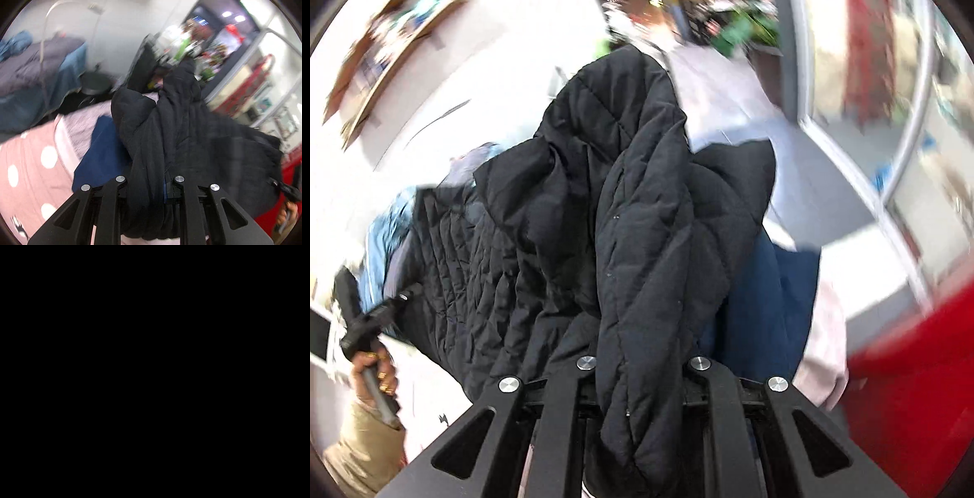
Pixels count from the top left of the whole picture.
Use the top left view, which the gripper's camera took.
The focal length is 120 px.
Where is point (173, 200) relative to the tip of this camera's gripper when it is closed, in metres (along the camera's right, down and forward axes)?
(0.016, 0.015, -0.066)

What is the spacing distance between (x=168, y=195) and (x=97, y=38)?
3.985ft

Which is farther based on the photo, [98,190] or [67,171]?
[67,171]

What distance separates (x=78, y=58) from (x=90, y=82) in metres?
0.256

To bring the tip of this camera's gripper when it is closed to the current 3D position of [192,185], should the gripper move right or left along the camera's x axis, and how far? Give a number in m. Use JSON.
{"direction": "right", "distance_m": 0.029}

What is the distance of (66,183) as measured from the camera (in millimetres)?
229

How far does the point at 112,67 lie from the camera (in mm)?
1076

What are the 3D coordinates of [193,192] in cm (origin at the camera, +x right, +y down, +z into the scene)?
(2.7, 4.2, 6.1)

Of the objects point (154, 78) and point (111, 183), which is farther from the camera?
point (154, 78)

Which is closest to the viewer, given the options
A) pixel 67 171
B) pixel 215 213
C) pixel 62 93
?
pixel 215 213

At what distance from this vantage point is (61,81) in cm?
49.5

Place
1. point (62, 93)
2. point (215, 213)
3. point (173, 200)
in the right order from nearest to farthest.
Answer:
point (215, 213)
point (173, 200)
point (62, 93)

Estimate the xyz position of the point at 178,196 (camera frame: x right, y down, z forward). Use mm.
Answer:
(18, 47, 66)

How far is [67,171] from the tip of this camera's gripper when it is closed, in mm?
277

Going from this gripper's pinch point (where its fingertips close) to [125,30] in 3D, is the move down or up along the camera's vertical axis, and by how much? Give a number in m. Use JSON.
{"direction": "up", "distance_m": 0.921}

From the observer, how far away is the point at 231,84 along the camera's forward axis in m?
1.378

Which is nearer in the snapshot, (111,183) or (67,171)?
(111,183)

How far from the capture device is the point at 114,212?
0.046 metres

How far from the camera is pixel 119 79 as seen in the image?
119.6 cm

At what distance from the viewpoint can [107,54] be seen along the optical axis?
93.1 centimetres

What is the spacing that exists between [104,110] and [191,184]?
39.7 cm

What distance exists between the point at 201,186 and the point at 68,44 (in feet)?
3.157

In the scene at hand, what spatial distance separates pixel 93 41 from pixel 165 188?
1.221m

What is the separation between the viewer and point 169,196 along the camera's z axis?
64mm

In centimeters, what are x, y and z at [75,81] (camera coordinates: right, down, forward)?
(-50.7, -30.1, 62.4)

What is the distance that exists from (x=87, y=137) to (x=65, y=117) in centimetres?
11.9

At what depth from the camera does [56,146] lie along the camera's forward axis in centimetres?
26.7
